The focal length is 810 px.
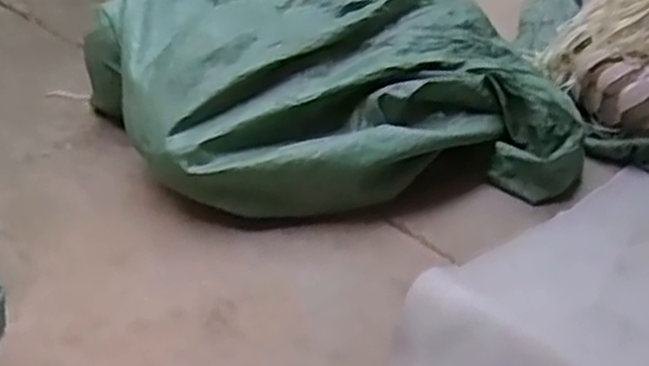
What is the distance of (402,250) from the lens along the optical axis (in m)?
1.304

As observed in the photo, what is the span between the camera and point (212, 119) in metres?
1.283

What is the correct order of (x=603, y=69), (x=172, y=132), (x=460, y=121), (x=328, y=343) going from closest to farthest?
(x=328, y=343)
(x=172, y=132)
(x=460, y=121)
(x=603, y=69)

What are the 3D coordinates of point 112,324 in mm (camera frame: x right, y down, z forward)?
(-289, 193, 1121)

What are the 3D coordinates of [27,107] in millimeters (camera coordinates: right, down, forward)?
(-567, -145, 1583)

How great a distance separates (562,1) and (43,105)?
145.2 cm

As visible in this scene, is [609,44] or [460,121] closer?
[460,121]

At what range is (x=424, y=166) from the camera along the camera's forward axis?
139.0 cm

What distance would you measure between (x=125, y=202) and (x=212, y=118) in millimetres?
215

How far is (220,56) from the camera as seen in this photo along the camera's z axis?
132.7cm

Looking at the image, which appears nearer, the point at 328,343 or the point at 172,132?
the point at 328,343

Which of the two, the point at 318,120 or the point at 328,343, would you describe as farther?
the point at 318,120

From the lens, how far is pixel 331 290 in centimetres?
120.5

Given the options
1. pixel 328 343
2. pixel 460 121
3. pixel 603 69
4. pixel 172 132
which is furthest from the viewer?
pixel 603 69

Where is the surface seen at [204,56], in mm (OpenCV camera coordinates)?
(-191, -202, 1306)

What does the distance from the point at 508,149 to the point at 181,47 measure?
0.608 m

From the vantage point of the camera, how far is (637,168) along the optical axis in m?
1.576

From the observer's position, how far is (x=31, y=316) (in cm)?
113.0

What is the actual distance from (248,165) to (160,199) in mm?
219

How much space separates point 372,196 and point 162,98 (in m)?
0.368

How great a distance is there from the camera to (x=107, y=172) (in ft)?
4.628

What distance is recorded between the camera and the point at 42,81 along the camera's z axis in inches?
65.10

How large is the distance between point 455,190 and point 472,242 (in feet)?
0.391
